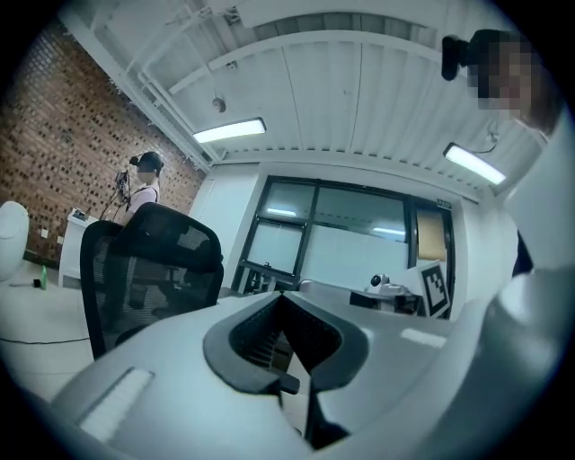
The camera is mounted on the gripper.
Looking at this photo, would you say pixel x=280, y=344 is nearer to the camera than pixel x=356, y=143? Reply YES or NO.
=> YES
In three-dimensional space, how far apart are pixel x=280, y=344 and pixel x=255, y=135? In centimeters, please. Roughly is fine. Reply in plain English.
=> Close to 259 centimetres.
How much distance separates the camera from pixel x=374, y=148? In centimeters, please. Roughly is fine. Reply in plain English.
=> It's 163 centimetres away.
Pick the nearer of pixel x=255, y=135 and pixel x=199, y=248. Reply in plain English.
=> The closer one is pixel x=199, y=248.
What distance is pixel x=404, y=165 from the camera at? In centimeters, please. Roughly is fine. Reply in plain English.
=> It's roughly 161 centimetres from the lens.
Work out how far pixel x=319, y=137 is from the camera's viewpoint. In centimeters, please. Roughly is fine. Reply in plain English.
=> Its depth is about 177 centimetres.
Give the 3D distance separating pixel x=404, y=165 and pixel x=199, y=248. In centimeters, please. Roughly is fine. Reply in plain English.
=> It's about 268 centimetres.
